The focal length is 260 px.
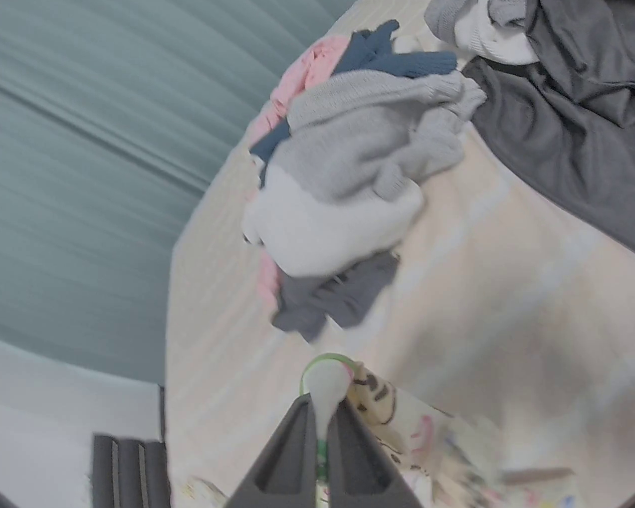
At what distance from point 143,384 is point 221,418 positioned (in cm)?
196.2

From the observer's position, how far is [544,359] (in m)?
0.12

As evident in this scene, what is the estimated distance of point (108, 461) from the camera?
106.7cm

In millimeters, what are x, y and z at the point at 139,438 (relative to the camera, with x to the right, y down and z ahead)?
(-1236, 1276, 1330)

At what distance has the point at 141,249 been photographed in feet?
4.07

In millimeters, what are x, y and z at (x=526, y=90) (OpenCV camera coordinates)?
(188, -148, 170)

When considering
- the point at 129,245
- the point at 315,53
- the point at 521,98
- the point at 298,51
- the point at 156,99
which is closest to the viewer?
the point at 521,98

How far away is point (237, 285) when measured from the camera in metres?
0.45

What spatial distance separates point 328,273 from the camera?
23.0 cm

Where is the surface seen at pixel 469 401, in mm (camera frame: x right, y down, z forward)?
(101, 98, 143)

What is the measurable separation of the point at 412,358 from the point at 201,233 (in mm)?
769

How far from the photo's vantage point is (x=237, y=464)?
0.905 ft

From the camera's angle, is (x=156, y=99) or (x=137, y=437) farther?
(x=137, y=437)

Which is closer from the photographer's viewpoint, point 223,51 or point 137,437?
point 223,51

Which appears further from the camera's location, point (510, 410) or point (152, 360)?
point (152, 360)

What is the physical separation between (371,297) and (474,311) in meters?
0.09

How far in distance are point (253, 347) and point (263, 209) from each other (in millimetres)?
207

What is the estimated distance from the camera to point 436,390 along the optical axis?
16.2 cm

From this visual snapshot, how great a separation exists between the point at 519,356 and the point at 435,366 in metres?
0.06

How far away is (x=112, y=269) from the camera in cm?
121.5

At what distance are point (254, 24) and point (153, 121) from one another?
60.9 cm

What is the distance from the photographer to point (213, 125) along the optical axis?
1.06 metres

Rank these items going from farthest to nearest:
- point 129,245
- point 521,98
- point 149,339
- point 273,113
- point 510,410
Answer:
point 149,339
point 129,245
point 273,113
point 521,98
point 510,410
